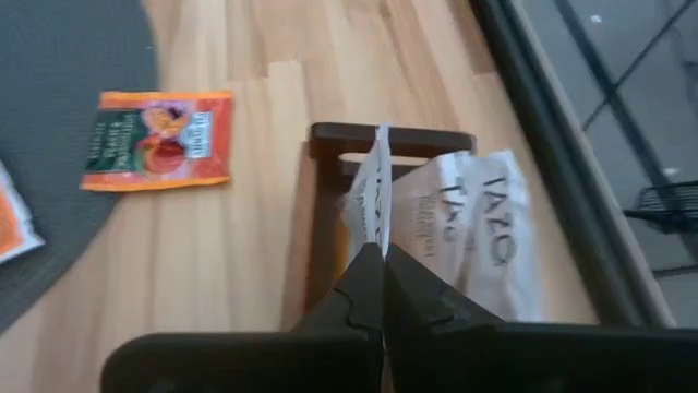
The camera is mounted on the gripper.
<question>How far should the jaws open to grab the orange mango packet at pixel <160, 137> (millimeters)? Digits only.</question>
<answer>77</answer>
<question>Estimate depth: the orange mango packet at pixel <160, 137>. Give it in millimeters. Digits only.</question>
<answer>204</answer>
